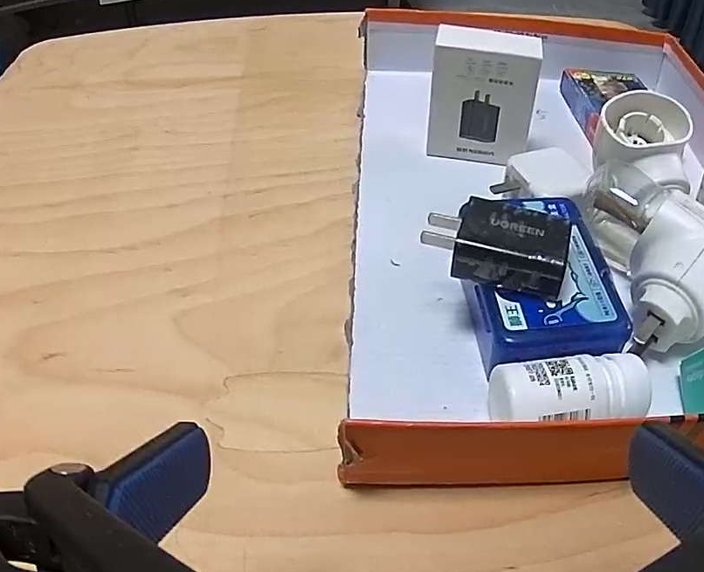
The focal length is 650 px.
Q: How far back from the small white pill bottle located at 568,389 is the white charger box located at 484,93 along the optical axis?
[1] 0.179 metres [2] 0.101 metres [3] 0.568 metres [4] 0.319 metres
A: 2
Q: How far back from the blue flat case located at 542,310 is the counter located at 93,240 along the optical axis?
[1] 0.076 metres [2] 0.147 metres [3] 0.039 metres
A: 1
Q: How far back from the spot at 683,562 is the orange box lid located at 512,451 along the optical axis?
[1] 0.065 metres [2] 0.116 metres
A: 2
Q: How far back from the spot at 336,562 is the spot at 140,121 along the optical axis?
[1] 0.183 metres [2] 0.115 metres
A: 1
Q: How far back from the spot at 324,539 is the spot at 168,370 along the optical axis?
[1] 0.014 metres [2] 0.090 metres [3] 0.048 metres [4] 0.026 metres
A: 3
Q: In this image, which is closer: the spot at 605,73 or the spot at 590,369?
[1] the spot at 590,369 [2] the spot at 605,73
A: 1
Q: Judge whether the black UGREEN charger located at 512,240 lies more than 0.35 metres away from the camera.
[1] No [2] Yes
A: 1
